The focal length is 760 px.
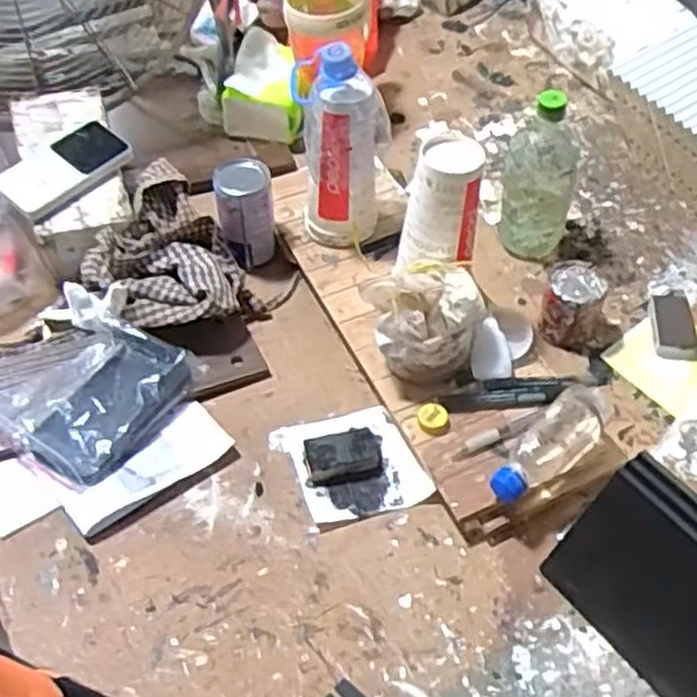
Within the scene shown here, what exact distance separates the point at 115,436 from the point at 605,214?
0.700 metres

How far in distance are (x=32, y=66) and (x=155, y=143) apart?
269 mm

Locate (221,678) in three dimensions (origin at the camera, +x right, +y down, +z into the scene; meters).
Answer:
(-0.108, 0.282, 0.640)

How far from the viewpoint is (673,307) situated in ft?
2.979

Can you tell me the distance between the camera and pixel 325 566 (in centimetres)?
71.7

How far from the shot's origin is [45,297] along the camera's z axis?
3.024 ft

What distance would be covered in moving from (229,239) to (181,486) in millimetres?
329

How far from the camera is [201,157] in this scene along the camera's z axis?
111.6cm

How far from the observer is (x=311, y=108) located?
85.6 cm

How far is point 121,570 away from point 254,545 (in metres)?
0.124

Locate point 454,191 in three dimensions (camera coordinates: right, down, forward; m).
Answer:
(0.104, -0.153, 0.758)

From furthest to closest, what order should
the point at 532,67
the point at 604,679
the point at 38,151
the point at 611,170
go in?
the point at 532,67 → the point at 611,170 → the point at 38,151 → the point at 604,679

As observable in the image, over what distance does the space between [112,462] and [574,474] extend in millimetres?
463

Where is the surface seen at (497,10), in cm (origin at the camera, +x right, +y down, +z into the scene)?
(26.8, -60.4, 139.7)

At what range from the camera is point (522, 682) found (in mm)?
651

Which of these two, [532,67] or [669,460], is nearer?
[669,460]

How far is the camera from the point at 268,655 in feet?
2.153

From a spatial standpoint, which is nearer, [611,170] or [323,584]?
[323,584]

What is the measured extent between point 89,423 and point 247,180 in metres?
0.339

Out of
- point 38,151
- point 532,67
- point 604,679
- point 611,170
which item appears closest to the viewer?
point 604,679

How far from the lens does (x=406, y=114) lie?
4.063 ft

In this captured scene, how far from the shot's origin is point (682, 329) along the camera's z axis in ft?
2.913

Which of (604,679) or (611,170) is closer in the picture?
(604,679)
